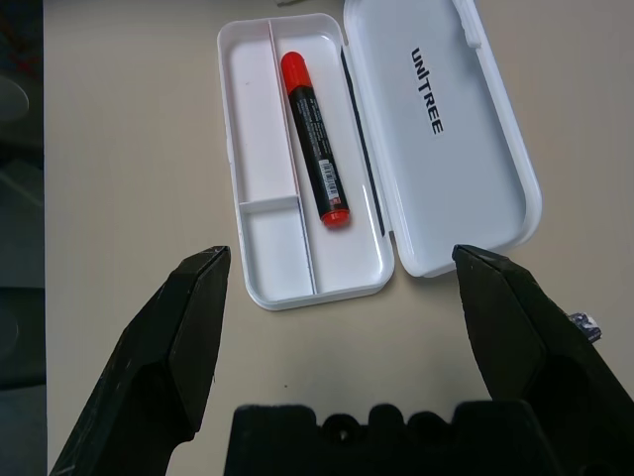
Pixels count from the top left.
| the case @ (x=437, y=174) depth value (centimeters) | 19.6 |
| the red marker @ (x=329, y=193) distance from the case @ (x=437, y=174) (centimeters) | 6.2 |
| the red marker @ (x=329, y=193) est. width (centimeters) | 1.6 |
